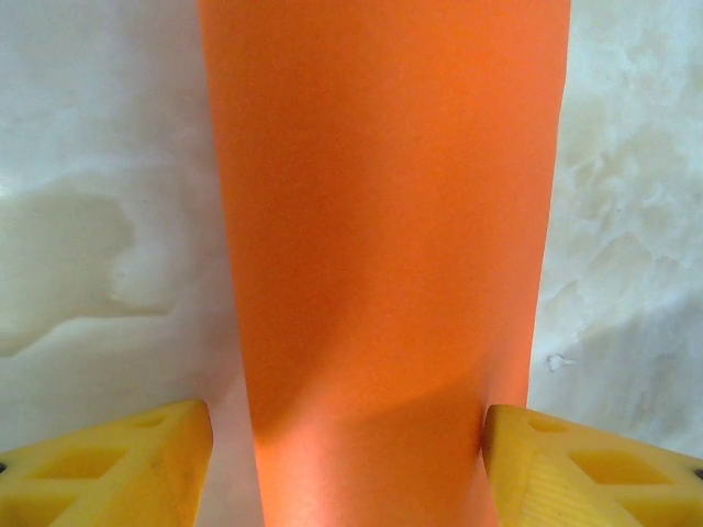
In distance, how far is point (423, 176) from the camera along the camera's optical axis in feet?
0.241

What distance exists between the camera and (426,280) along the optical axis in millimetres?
79

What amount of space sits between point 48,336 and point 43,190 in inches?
1.04

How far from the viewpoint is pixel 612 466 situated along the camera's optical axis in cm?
7.1

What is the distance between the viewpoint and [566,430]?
7.7 cm

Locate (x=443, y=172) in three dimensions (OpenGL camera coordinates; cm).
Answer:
(1.7, 1.6, -7.5)

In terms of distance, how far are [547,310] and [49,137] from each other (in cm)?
14.5

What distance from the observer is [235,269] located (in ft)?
0.266

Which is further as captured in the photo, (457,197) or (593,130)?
(593,130)

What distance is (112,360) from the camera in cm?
8.4

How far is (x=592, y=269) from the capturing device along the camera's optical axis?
155mm

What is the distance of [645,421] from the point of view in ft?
0.669

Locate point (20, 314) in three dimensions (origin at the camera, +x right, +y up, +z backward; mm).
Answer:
(-57, -8, -75)

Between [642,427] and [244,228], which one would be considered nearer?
[244,228]

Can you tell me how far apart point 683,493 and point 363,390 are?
49 millimetres

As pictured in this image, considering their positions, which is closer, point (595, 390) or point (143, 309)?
point (143, 309)

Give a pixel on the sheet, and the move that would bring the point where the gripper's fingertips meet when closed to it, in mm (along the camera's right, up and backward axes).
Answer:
(374, 220), offset (4, 42, 21)
